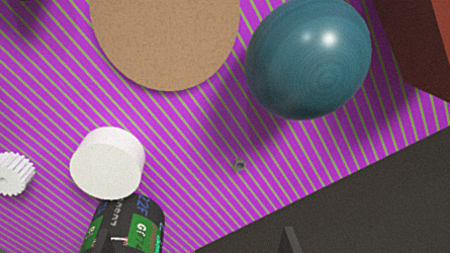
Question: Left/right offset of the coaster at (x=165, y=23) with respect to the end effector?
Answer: It's 0.7in left.

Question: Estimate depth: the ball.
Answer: 5.0in.

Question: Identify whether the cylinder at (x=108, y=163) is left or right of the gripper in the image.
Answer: From what I can see, left.

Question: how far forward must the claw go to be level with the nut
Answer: 4.7in or so.

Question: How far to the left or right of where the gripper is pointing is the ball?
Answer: Close to 2.1in right.

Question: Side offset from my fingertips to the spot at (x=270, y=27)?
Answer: Just about 1.5in right.

